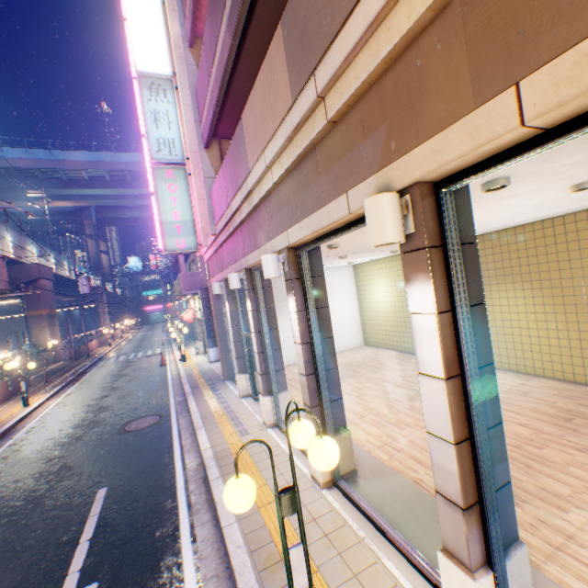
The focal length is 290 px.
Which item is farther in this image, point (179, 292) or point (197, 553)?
point (179, 292)

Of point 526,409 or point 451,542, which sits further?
point 526,409

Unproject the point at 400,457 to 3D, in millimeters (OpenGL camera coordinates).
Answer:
(2047, -3164, -5672)

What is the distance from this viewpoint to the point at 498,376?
8.94m

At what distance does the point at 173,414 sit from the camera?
33.9 ft

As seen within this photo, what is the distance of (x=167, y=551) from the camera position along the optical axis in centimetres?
454

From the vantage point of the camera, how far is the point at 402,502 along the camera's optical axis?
4555mm

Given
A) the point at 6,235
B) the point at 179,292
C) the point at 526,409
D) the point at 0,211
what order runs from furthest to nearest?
the point at 0,211, the point at 6,235, the point at 179,292, the point at 526,409

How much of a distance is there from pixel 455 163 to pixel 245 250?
5682 mm

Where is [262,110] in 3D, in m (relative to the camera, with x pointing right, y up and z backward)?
(-0.50, 2.89, -4.64)

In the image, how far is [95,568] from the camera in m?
4.44

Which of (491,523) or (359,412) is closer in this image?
(491,523)

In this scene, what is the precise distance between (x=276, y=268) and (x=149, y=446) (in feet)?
22.1

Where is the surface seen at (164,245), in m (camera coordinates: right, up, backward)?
(-4.99, 1.87, -11.38)

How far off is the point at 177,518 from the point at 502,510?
16.8 feet

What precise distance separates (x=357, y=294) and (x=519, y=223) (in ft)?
27.4

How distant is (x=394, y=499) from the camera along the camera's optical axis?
464cm

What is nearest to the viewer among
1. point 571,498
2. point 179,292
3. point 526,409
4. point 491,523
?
point 491,523

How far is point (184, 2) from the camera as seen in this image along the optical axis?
8.77 m

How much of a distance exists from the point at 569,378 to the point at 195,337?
27687 millimetres

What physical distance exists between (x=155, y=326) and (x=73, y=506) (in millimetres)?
70310

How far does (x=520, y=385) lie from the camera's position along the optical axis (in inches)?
318

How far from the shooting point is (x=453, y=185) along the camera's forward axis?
2.40 meters
